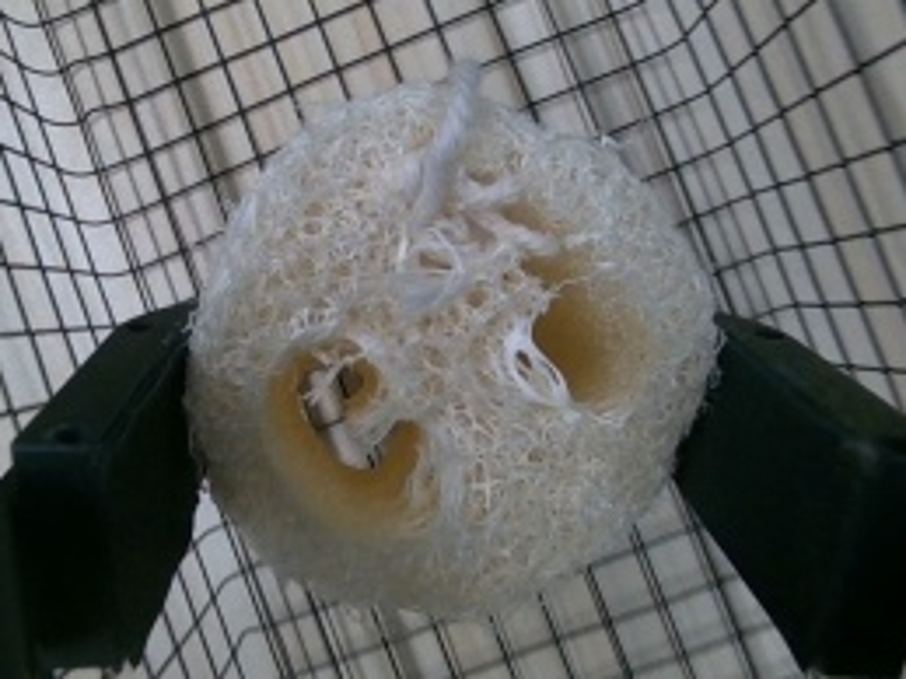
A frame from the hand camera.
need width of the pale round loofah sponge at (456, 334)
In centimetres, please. 5.0
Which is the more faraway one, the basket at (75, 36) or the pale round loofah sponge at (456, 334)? basket
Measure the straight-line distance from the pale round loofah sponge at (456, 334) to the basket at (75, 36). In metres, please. 0.158
